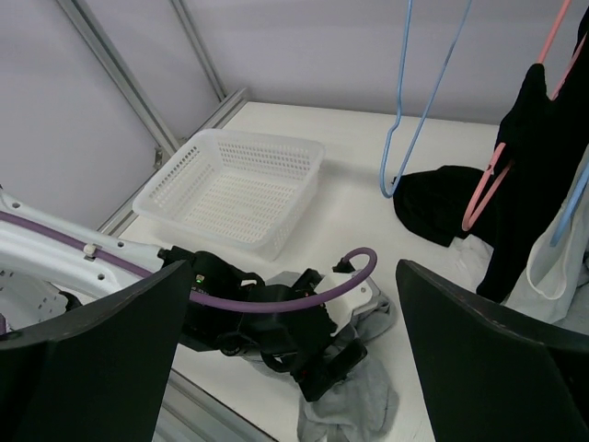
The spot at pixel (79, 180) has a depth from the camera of 856 mm.
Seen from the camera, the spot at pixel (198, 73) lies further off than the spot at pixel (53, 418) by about 1006 mm.
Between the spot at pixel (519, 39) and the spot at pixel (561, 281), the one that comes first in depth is the spot at pixel (561, 281).
